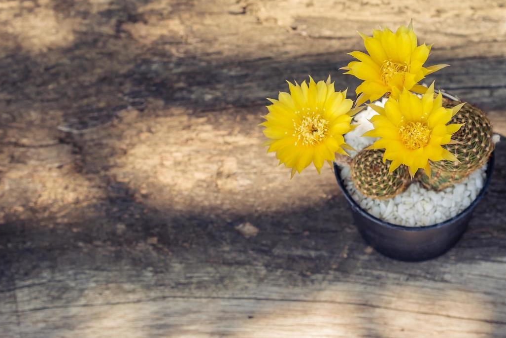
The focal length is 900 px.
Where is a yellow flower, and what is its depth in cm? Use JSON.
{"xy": [414, 130], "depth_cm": 41.6}
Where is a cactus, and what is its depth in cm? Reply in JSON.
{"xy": [462, 149], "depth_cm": 44.7}
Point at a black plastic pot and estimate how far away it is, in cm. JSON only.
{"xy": [412, 235], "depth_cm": 52.6}
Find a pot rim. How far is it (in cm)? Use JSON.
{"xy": [418, 228], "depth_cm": 49.5}
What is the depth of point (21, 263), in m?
0.604
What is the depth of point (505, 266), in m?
0.569
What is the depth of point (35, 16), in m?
0.664
